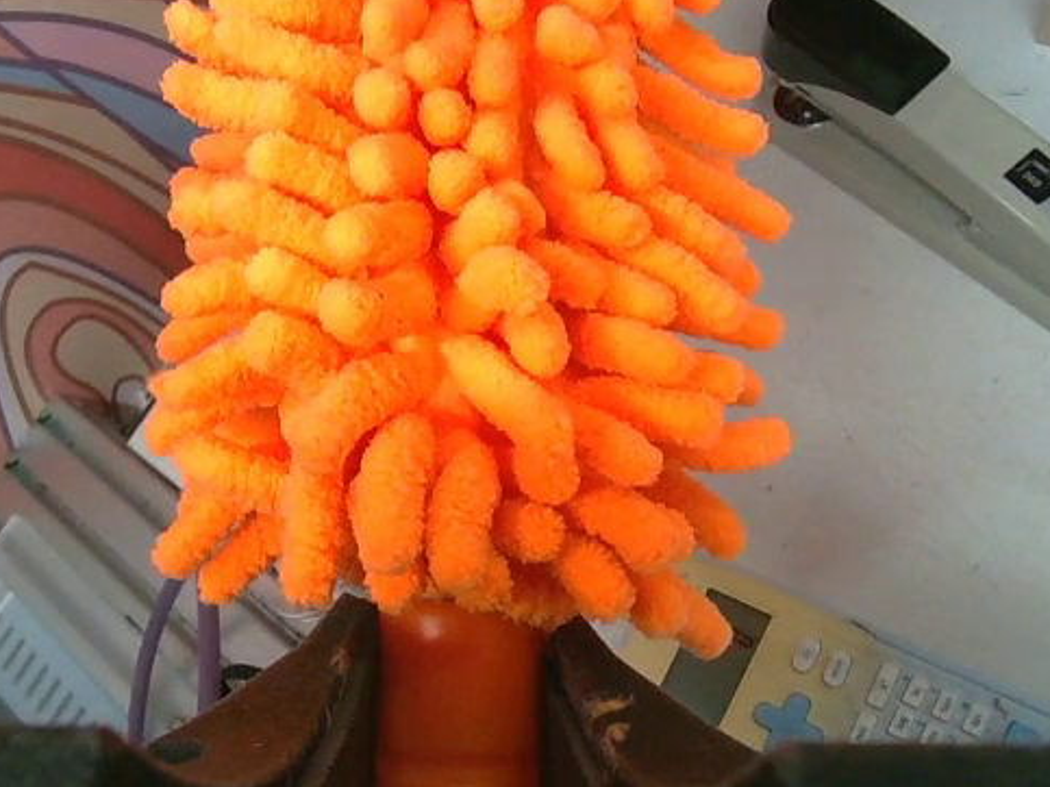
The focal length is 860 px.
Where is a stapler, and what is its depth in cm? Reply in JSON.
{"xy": [870, 101], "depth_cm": 28.6}
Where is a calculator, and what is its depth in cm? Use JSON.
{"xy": [803, 675], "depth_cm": 27.3}
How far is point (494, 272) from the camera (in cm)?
10.4
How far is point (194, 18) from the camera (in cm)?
11.9
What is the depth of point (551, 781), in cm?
10.6
